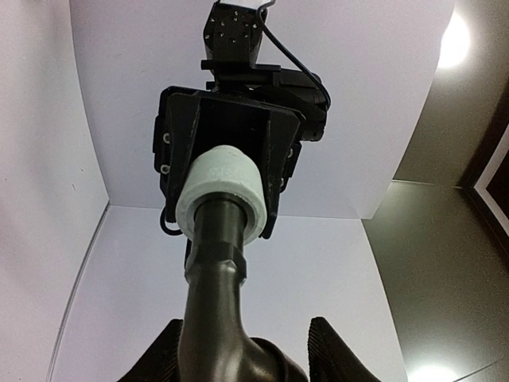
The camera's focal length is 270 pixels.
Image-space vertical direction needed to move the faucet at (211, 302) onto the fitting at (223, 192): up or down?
up
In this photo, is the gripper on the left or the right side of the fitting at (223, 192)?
right
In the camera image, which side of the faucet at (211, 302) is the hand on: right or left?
right
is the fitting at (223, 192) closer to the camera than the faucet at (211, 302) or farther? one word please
farther
